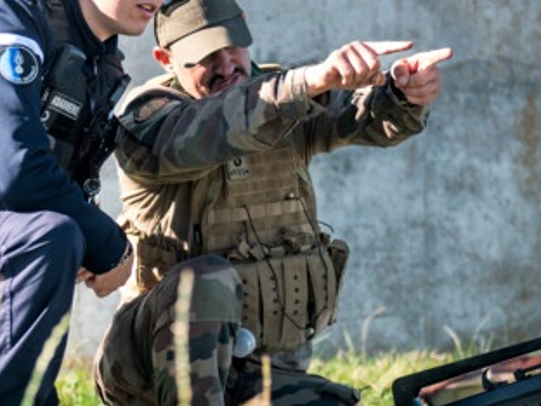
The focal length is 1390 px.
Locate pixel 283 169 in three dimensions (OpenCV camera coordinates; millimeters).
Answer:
(33, -86, 3545)

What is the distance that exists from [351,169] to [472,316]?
0.82 metres

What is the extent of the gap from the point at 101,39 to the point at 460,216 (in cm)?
282

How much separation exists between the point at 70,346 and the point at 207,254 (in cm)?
225

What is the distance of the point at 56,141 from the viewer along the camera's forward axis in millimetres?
3358

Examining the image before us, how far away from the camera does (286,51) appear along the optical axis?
225 inches

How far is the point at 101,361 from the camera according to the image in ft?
11.3

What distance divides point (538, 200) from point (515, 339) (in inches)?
24.2

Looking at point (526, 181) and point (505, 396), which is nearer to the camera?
point (505, 396)

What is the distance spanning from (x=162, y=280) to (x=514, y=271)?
3022 millimetres

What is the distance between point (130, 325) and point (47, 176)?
1.59ft

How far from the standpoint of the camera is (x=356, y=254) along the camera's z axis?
19.1ft

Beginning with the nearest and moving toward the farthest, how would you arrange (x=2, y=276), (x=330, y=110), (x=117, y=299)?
(x=2, y=276), (x=330, y=110), (x=117, y=299)

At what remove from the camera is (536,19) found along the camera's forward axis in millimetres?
6171

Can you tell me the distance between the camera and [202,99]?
3310mm

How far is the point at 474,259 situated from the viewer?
5979 mm

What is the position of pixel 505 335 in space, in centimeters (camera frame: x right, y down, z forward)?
(100, 56, 601)

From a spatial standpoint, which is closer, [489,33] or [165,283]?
[165,283]

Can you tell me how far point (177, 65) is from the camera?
11.6ft

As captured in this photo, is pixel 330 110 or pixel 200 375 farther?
pixel 330 110

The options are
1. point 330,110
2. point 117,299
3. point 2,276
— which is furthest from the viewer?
point 117,299

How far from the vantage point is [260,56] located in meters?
5.69

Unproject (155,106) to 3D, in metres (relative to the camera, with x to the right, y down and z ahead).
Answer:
(-0.29, -0.24, 3.44)
